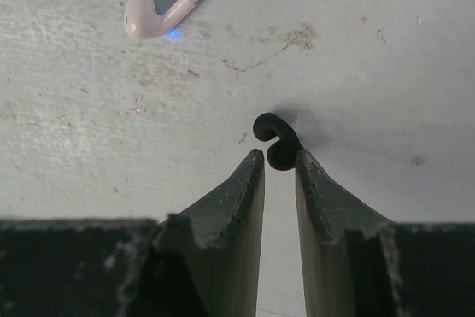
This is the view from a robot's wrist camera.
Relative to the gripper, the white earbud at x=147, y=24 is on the left.
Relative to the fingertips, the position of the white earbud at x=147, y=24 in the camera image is higher.
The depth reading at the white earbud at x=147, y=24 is 14.6cm.
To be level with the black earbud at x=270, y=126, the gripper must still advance 1.3cm.
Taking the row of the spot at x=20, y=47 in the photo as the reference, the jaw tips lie below it.
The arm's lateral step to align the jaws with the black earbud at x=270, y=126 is 0.3cm left.
